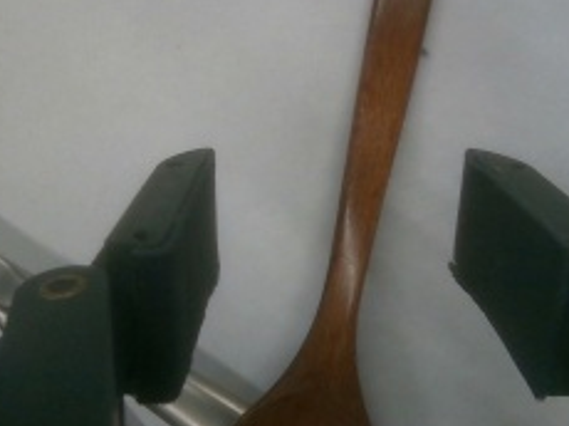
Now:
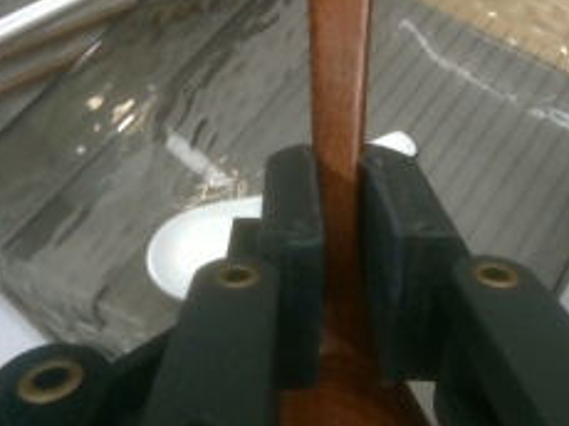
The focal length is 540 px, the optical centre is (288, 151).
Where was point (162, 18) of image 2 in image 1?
out of view
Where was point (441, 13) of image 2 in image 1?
out of view
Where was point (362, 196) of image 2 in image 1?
on the gripper
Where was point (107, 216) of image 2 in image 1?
out of view
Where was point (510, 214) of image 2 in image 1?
out of view
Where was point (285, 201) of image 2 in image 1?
on the gripper
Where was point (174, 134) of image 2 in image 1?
out of view
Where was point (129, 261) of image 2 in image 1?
out of view
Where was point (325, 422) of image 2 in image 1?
on the gripper
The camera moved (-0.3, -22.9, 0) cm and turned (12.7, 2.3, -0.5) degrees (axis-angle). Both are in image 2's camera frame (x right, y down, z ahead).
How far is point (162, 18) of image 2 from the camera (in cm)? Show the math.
Match in image 1: out of view, so can't triangulate
Estimated depth ≈ 23.9 cm
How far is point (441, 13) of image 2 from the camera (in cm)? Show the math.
Match in image 1: out of view, so can't triangulate
Estimated depth ≈ 30.1 cm
